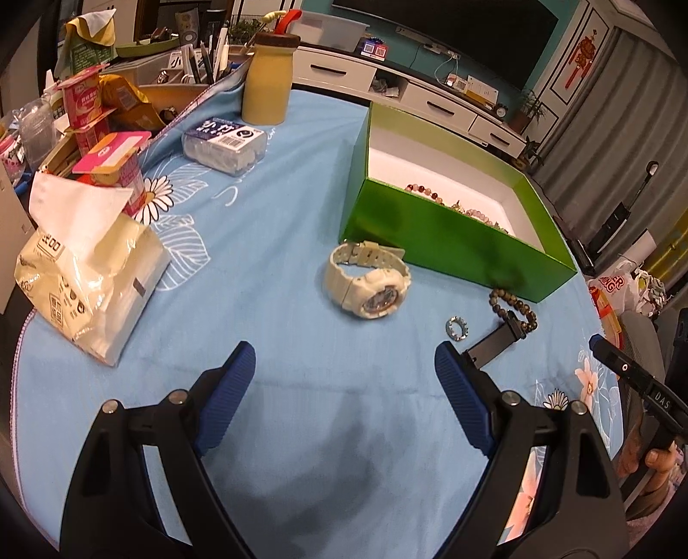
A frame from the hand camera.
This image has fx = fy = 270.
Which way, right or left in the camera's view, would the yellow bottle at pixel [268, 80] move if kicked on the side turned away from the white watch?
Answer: Right.
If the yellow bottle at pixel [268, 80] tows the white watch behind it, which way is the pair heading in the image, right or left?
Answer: Left.
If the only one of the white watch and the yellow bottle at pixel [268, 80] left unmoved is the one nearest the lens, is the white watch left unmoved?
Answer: Yes.
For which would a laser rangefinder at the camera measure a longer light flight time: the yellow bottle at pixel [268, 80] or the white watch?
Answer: The yellow bottle.
